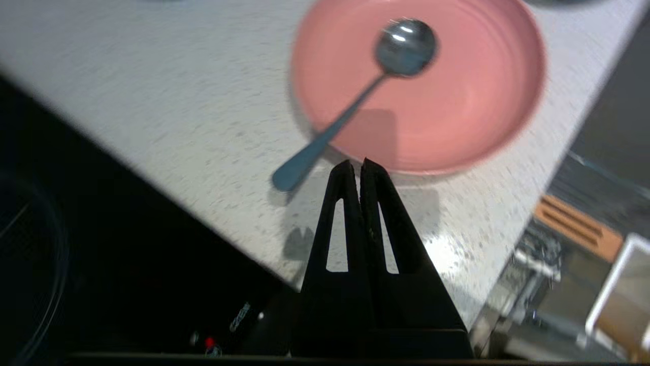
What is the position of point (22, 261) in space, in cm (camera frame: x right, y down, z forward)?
(-23.5, 5.7, 26.0)

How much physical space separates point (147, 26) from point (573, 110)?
0.378 meters

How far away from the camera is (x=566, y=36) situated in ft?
0.919

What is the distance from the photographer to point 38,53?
0.308m

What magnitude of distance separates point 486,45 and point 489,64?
0.057ft

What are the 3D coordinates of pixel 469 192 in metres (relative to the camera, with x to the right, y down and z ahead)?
(0.114, 0.003, 0.255)

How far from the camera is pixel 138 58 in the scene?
0.300 m

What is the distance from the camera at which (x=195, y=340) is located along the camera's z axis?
0.786 feet

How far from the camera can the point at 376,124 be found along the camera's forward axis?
0.858 ft

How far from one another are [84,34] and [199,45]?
11.4 centimetres

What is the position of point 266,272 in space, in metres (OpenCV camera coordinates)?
(-0.042, 0.062, 0.249)

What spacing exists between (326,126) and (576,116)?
19.8 cm

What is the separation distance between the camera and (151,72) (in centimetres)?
29.6

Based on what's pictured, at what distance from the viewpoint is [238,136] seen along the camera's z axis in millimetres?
277

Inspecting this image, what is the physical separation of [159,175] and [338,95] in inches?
6.34

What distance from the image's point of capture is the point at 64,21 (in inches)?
12.38

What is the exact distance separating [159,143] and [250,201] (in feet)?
0.311

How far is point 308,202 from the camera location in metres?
0.261
